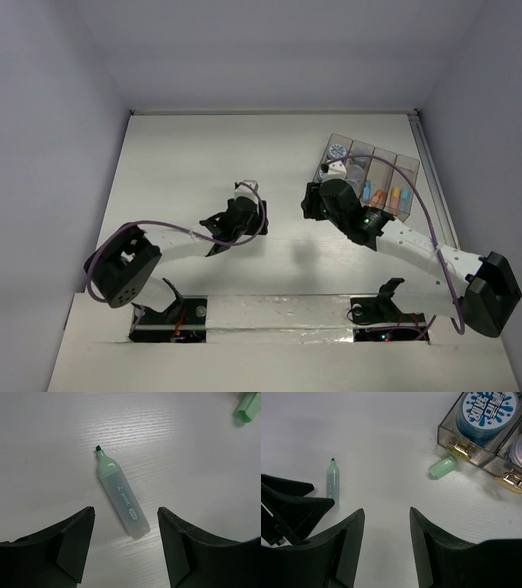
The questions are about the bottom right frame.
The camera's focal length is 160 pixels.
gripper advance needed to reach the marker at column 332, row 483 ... 125 millimetres
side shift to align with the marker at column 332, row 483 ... 107 millimetres left
